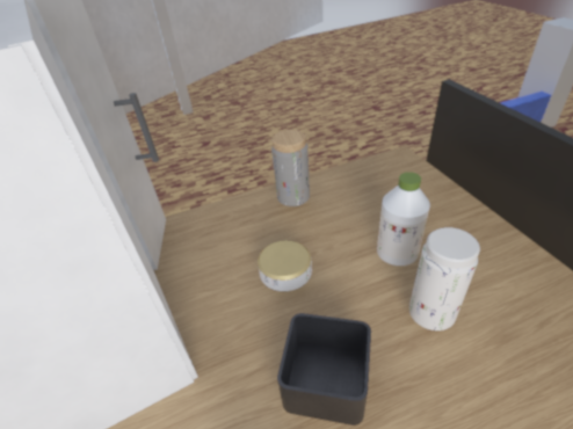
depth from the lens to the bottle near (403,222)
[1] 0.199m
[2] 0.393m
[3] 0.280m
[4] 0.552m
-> [4]
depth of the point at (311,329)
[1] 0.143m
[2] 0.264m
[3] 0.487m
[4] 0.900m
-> [3]
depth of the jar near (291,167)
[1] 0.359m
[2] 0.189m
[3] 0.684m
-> [3]
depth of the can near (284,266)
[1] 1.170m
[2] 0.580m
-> [2]
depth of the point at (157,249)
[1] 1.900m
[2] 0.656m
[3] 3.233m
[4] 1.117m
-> [2]
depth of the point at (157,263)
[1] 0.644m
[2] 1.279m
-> [1]
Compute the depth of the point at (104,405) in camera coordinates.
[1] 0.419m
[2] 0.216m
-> [1]
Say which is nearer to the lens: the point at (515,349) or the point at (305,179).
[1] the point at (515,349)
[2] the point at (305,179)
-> [1]
